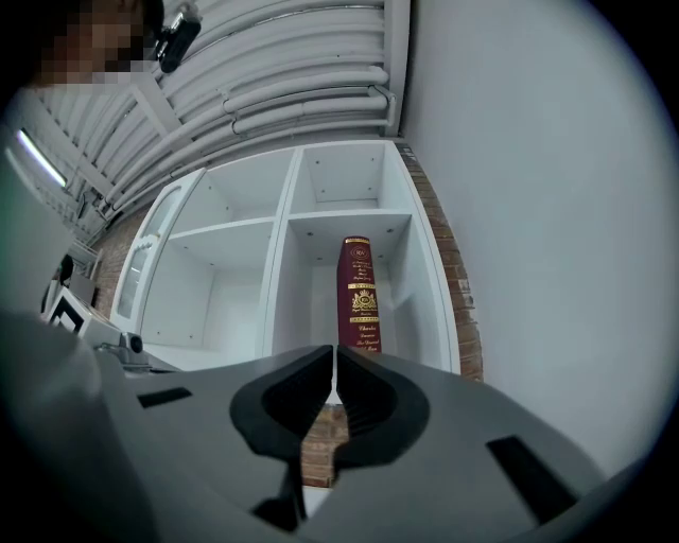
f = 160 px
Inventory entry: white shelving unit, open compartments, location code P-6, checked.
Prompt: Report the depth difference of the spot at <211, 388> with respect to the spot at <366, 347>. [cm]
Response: about -15.3 cm

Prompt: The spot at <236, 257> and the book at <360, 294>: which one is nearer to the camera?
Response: the book at <360, 294>

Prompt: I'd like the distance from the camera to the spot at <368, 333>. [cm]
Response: about 20.3 cm

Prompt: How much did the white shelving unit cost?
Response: I can't tell its price from a photo.

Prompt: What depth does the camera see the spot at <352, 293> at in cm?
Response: about 22.6 cm

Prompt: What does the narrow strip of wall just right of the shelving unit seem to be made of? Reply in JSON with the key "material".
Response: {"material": "brick"}

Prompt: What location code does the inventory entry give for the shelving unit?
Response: P-6

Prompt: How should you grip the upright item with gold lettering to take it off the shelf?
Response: Gently, by its sides, keeping it upright

